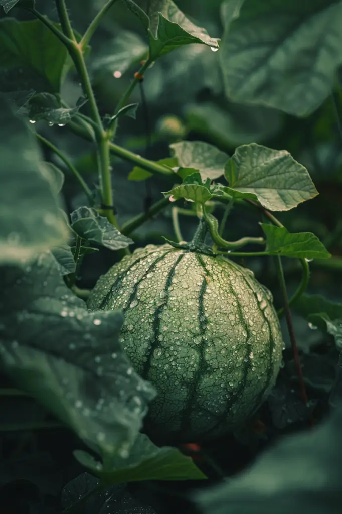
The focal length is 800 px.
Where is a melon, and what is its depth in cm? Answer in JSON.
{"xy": [194, 339], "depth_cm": 64.1}
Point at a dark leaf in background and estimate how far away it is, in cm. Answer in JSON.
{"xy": [98, 229], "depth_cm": 66.0}
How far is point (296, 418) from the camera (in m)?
0.743
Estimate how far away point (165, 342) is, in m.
0.640
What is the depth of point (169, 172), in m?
0.775
